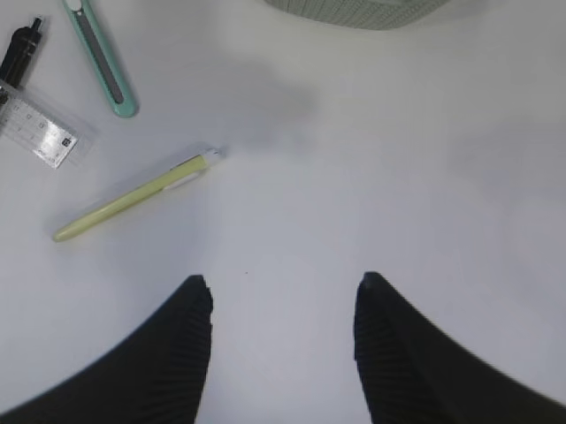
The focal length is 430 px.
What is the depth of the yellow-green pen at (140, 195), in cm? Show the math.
Actual span ~ 12.6 cm
Endpoints: (56, 240), (220, 153)
Span in pixels = sqrt((220 - 56)**2 + (240 - 153)**2) = 186 px
Depth = focal length * actual span / span in pixels = 430 * 12.6 / 186 = 29.1 cm
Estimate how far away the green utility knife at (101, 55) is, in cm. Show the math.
Actual span ~ 1.5 cm
Endpoints: (91, 61), (111, 51)
Span in pixels = sqrt((111 - 91)**2 + (61 - 51)**2) = 22 px
Depth = focal length * actual span / span in pixels = 430 * 1.5 / 22 = 29.3 cm
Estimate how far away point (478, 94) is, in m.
0.339
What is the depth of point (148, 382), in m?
0.070
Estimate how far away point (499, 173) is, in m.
0.341
